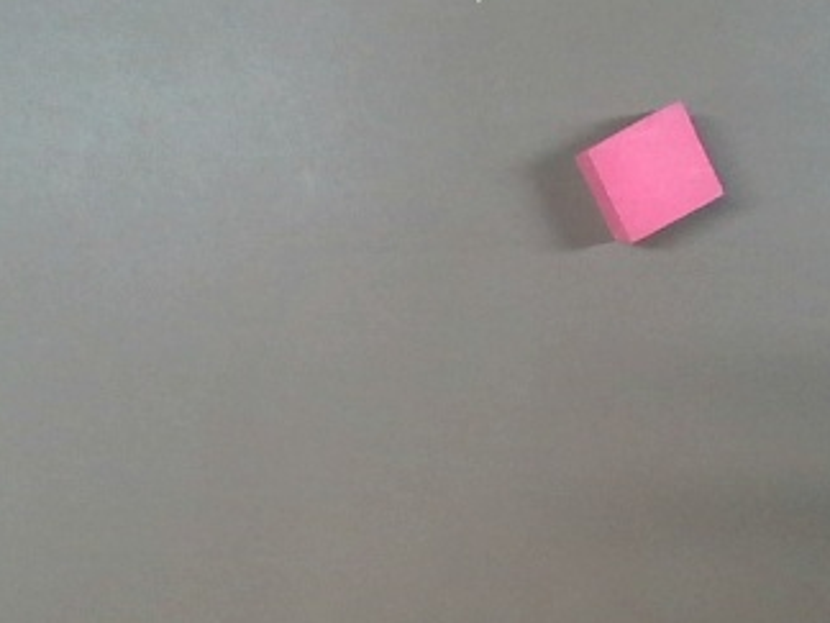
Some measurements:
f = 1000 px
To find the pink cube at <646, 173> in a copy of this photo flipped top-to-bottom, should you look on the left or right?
right
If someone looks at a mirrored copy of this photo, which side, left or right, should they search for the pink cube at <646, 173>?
left
